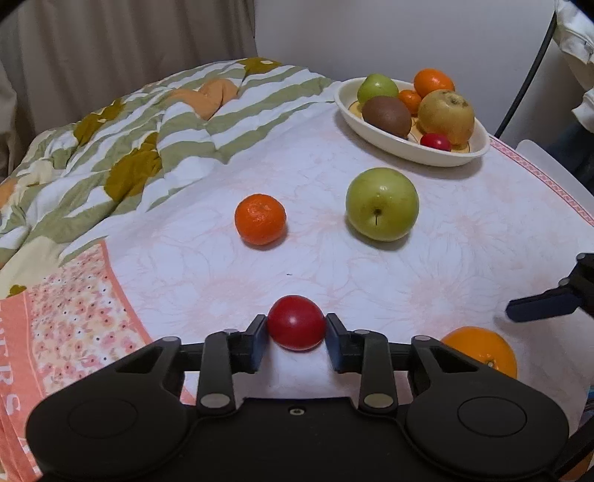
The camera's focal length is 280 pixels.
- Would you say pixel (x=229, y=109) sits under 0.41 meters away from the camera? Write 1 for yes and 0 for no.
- 0
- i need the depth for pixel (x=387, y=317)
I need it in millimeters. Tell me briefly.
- The depth of pixel (x=387, y=317) is 173 millimeters.
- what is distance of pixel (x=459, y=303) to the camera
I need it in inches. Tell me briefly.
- The estimated depth of pixel (x=459, y=303) from the camera is 7.0 inches.
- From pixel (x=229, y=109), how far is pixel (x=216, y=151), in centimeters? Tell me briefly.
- The vector from pixel (x=229, y=109) to pixel (x=216, y=151) has a length of 22.6 centimeters.
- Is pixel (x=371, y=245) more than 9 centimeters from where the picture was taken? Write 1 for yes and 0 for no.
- 1
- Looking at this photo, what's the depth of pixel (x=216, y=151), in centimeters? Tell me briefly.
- The distance between the lens and pixel (x=216, y=151) is 56.5 centimeters.
